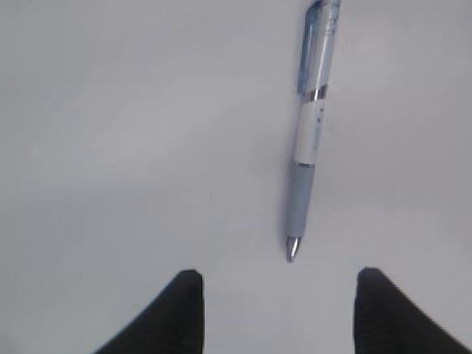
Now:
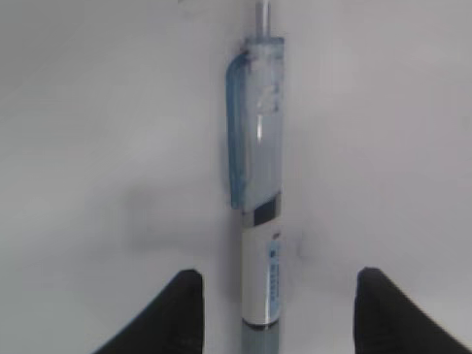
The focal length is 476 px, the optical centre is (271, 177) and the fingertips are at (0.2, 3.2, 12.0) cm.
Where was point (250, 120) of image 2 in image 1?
[317, 38]
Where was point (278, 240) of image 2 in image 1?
[322, 113]
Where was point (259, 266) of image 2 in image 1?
[309, 126]
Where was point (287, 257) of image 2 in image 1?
[326, 128]
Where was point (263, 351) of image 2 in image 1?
[303, 181]
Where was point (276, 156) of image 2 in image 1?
[328, 62]
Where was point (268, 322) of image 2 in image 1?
[309, 163]
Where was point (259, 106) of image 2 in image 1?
[324, 30]
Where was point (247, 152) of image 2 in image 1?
[312, 57]
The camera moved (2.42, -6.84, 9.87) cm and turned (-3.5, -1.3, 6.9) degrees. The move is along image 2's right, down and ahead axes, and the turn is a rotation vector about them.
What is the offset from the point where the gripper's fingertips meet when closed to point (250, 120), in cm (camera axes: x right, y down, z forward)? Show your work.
In image 1: (317, 38)
Lens distortion: small
Corrected for the turn = (317, 38) rotated by (3.5, 1.3, -6.9) degrees = (310, 0)
Parallax in y = 0 - 120 = -120 px
Pixels from centre = 0 - 177 = -177 px
Depth = (focal length * move down - pixels from centre * move ahead) / parallax = (476 * (-6.84) - (-177) * 9.87) / (-120) = (-3255.84 - (-1746.99)) / (-120) = -1508.85 / (-120) = 12.6 cm
Right of the camera = (x - centre x) * depth / focal length = (250 - 271) * 12.6 / 476 = -0.6 cm
Down from the camera = (y - centre y) * depth / focal length = (120 - 177) * 12.6 / 476 = -1.5 cm
From the fingertips = (right, down, depth) - fingertips = (-0.6, -1.5, 12.6) - (0.2, 3.2, 12.0) = (-0.8, -4.7, 0.6) cm
Between the fingers? no
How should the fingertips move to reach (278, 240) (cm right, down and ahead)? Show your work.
In image 1: (322, 113)
Lens distortion: small
Corrected for the turn = (322, 113) rotated by (3.5, 1.3, -6.9) degrees = (324, 77)
Parallax in y = 77 - 240 = -163 px
Pixels from centre = 77 - 177 = -100 px
Depth = (focal length * move down - pixels from centre * move ahead) / parallax = (476 * (-6.84) - (-100) * 9.87) / (-163) = (-3255.84 - (-987)) / (-163) = -2268.84 / (-163) = 13.9 cm
Right of the camera = (x - centre x) * depth / focal length = (278 - 271) * 13.9 / 476 = 0.2 cm
Down from the camera = (y - centre y) * depth / focal length = (240 - 177) * 13.9 / 476 = 1.8 cm
From the fingertips = (right, down, depth) - fingertips = (0.2, 1.8, 13.9) - (0.2, 3.2, 12.0) = (0.0, -1.4, 1.9) cm
Between the fingers? no
